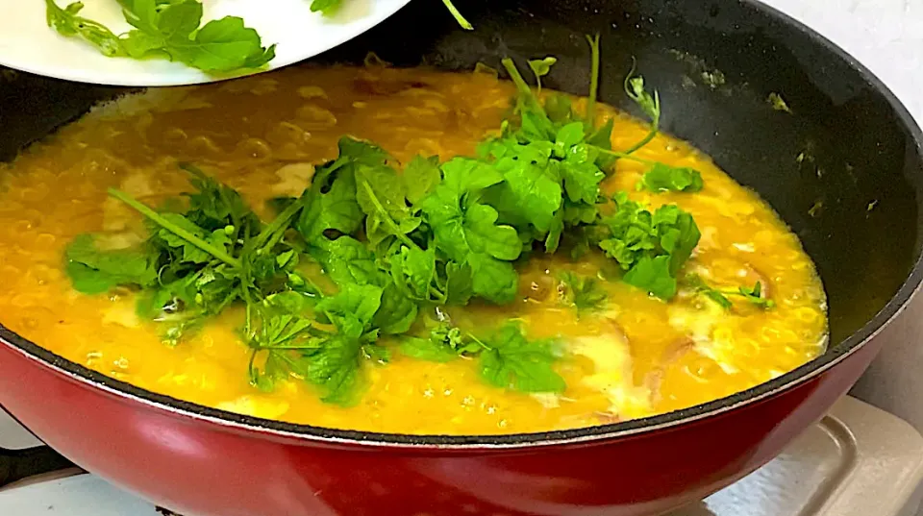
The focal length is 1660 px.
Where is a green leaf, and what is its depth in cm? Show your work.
Location: (650, 244)
Edges: (615, 197), (676, 288)
Apparent size = sqrt((676 - 615)^2 + (288 - 197)^2) = 110 px
Real size: about 3.3 cm
Distance from the camera = focal length * real size / apparent size = 1660 * 3.3 / 110 = 49.8 cm
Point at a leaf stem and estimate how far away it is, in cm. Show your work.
Location: (176, 229)
Edges: (109, 189), (241, 267)
Apparent size = sqrt((241 - 109)^2 + (267 - 189)^2) = 153 px
Real size: about 4.4 cm
Distance from the camera = focal length * real size / apparent size = 1660 * 4.4 / 153 = 47.7 cm
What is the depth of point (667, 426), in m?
0.38
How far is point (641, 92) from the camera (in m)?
0.60
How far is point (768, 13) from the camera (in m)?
0.55
